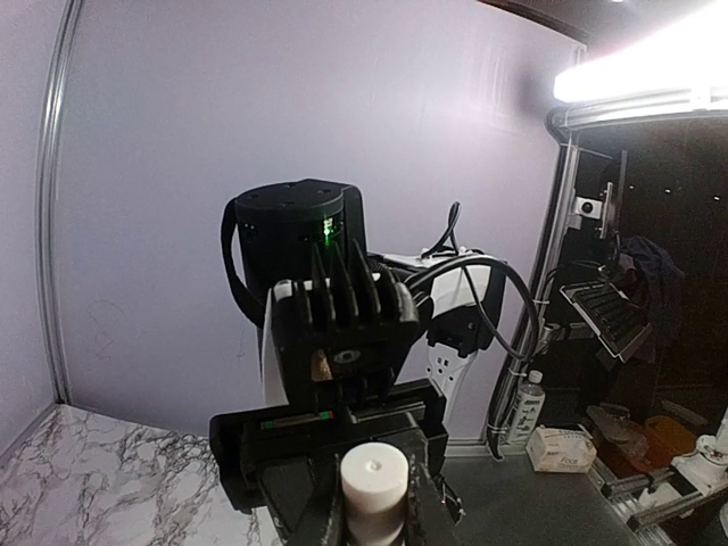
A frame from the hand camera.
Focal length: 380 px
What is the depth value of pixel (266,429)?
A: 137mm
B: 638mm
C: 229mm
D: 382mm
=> A
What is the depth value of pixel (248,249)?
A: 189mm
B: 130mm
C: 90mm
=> A
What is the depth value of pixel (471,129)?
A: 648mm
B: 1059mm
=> A
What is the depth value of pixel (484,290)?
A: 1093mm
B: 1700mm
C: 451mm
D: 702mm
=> C
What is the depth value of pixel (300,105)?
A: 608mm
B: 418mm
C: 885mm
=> A
